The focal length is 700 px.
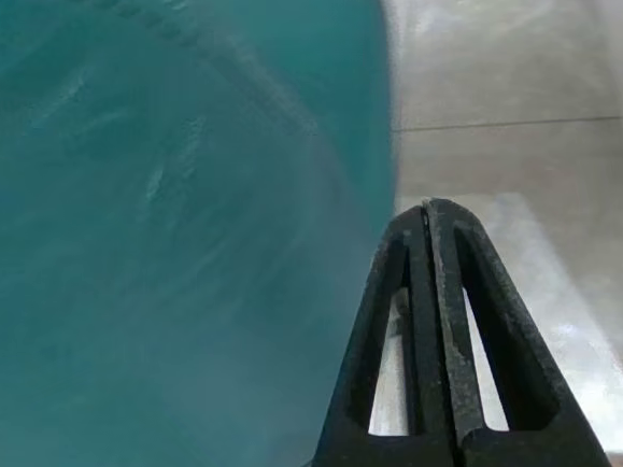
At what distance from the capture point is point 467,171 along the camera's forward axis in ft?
3.870

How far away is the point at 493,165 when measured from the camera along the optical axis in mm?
1174

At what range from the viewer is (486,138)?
1.222 metres

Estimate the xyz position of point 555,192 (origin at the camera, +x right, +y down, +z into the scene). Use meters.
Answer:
(0.398, -0.066, 1.103)

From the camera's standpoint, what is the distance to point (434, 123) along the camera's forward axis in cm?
128.0

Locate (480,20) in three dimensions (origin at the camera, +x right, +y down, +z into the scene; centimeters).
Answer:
(36.2, -44.9, 146.4)

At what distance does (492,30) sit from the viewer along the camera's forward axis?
1.431 m

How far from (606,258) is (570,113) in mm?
337

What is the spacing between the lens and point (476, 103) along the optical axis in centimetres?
129.2

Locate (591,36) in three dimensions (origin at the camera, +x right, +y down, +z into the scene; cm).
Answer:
(55.7, -39.1, 134.8)

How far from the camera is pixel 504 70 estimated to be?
4.387ft

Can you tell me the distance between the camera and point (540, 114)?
4.046ft

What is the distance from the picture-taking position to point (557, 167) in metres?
1.138
